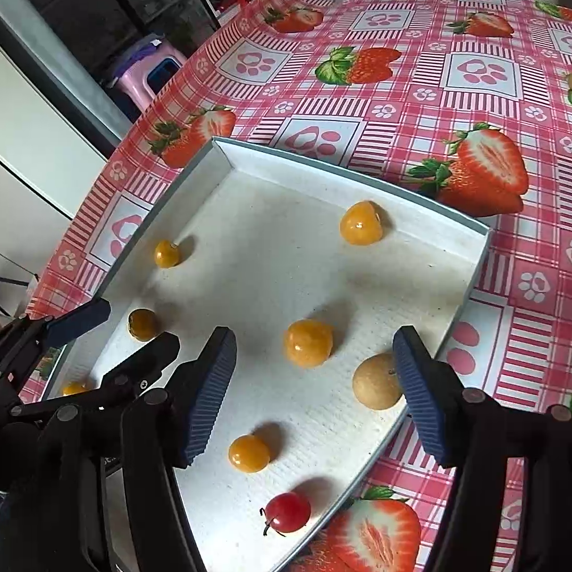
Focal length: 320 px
- A person facing the same way as the camera: which side of the glossy oilcloth is the shiny red cherry tomato at pixel (x=287, y=511) on for them, left or right?
- left
- Scanning the photo from top to bottom, do you reach the glossy oilcloth after the shiny red cherry tomato at pixel (x=287, y=511)?
- no
- Viewing this photo the right way up, on which side of the glossy orange fruit at pixel (x=308, y=342) does the glossy oilcloth appear: right or left?
- right
- If a loop walks image rows from top to bottom, which of the shiny red cherry tomato at pixel (x=287, y=511) or the glossy oilcloth does it hit last?
- the shiny red cherry tomato
